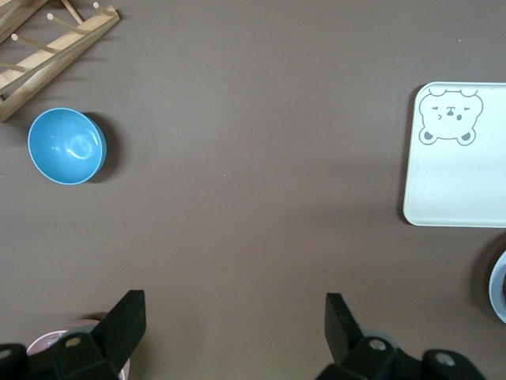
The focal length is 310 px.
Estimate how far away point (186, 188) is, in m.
0.60
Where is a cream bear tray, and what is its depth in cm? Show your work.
Pixel: (455, 181)
Edges: (454, 82), (454, 226)
Size in pixels = 226 - 82 = 144 px
Physical size ≈ 27.0 cm
Distance = focal length · physical size / size in pixels = 310 · 27.0 / 144 = 58.1 cm
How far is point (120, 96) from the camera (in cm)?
57.1
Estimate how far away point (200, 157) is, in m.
0.59
